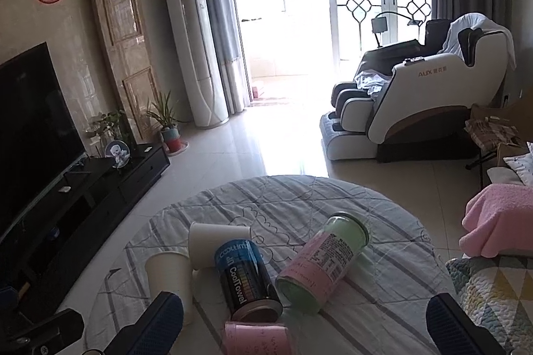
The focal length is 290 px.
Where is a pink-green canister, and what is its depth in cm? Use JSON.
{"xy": [311, 276], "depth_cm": 33.3}
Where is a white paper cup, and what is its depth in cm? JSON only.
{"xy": [169, 270], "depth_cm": 35.5}
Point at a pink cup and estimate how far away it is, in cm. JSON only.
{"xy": [256, 349], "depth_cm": 27.3}
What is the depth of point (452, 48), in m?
1.621
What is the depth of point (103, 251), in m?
1.486
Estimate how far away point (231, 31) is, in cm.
240.1
